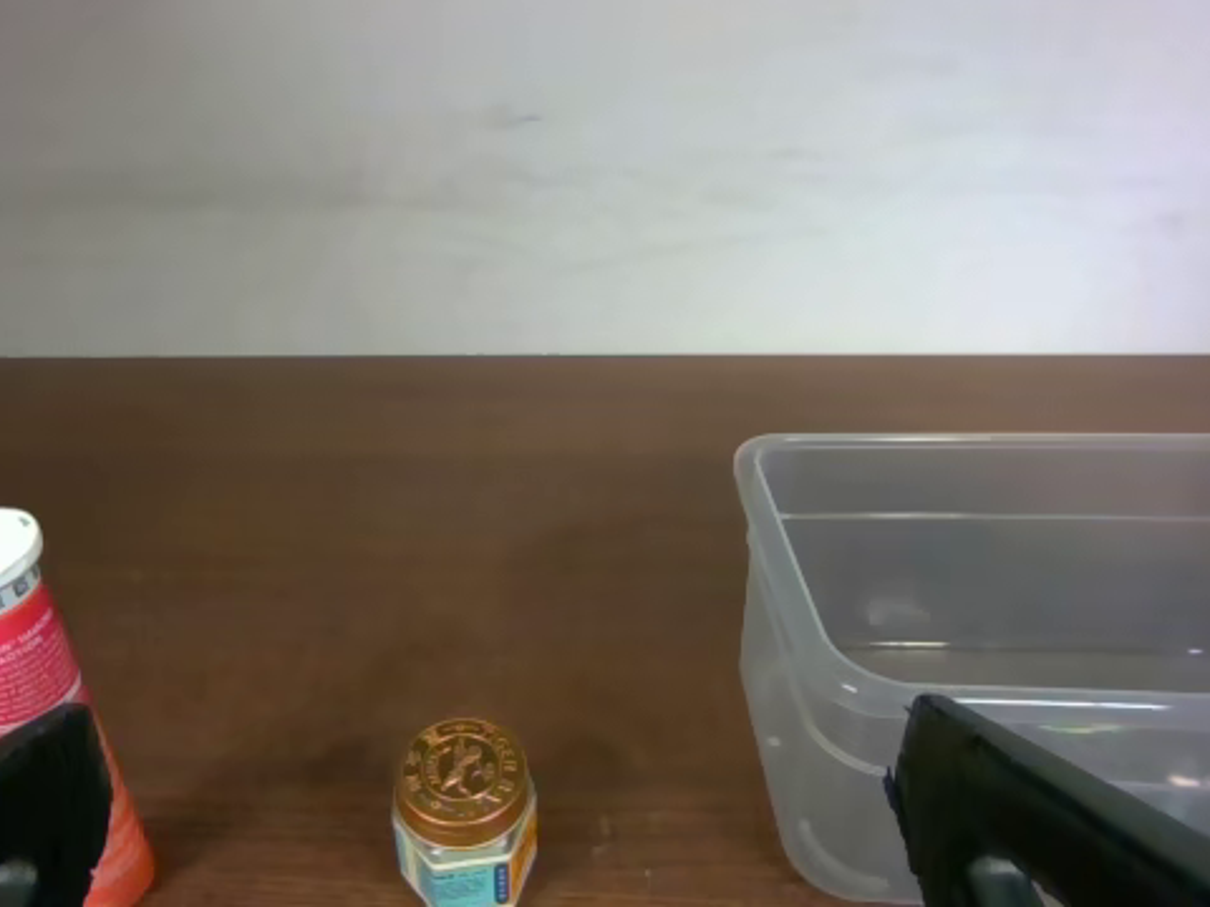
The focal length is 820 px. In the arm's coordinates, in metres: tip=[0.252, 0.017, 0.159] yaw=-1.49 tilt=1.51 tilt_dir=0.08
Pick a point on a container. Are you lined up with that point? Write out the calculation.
Container: pixel (1057, 578)
Where the gripper would land if lowered straight down: below the image
Gap right in the image ≈ 0.210 m
Gap up in the image ≈ 0.186 m
Image right, in the arm's axes = (cos(yaw), sin(yaw)) = (cos(-1.49), sin(-1.49)) = (0.081, -0.997)
Image up, in the arm's axes = (-sin(yaw), cos(yaw)) = (0.997, 0.081)
Move = gap right * image right + gap up * image up = 0.210 * (0.081, -0.997) + 0.186 * (0.997, 0.081) = (0.202, -0.194) m
Goal = tip + move = (0.252, 0.017) + (0.202, -0.194) = (0.454, -0.177) m
Length of the move = sqrt(0.202^2 + (-0.194)^2) = 0.280 m
Lined up (within 0.02 m)? 0.280 >= 0.02, so no
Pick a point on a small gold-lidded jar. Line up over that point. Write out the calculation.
Small gold-lidded jar: pixel (465, 789)
Where the gripper would land if lowered straight down: below the image
Gap right in the image ≈ -0.016 m
Gap up in the image ≈ 0.093 m
Image right, in the arm's axes = (cos(yaw), sin(yaw)) = (cos(-1.49), sin(-1.49)) = (0.081, -0.997)
Image up, in the arm's axes = (-sin(yaw), cos(yaw)) = (0.997, 0.081)
Move = gap right * image right + gap up * image up = -0.016 * (0.081, -0.997) + 0.093 * (0.997, 0.081) = (0.091, 0.023) m
Goal = tip + move = (0.252, 0.017) + (0.091, 0.023) = (0.343, 0.040) m
Length of the move = sqrt(0.091^2 + 0.023^2) = 0.094 m
Already lined up (within 0.02 m)? 0.094 >= 0.02, so no
